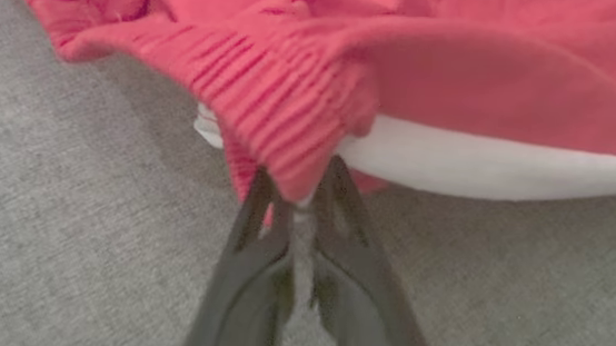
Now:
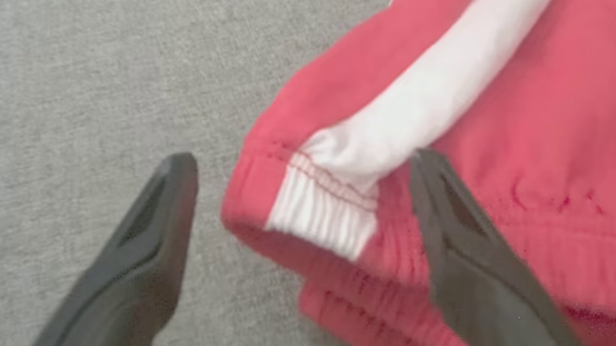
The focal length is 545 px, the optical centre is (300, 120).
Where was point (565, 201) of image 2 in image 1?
moved
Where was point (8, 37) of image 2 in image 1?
out of view
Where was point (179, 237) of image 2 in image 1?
on the gripper
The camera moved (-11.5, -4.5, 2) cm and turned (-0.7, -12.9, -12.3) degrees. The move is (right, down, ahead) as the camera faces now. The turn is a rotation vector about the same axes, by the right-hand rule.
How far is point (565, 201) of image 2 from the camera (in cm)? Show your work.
Match in image 1: it moved, so can't triangulate
Depth by eye ~ 10.2 cm
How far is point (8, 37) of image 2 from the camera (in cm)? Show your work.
Match in image 1: out of view, so can't triangulate
Depth by eye ~ 20.2 cm
